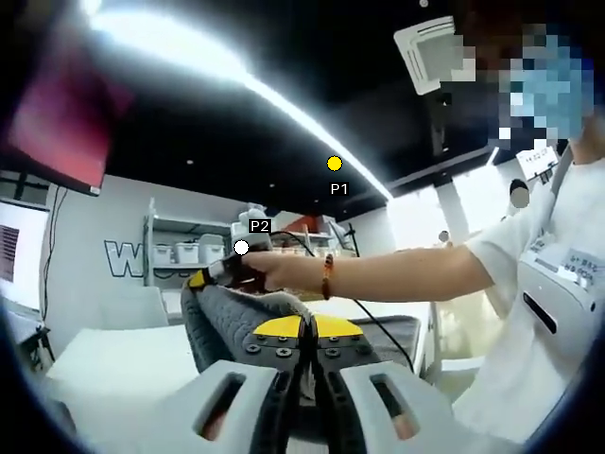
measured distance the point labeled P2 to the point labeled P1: 3.43 meters.
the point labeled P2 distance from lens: 0.35 meters.
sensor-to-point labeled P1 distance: 3.49 meters.
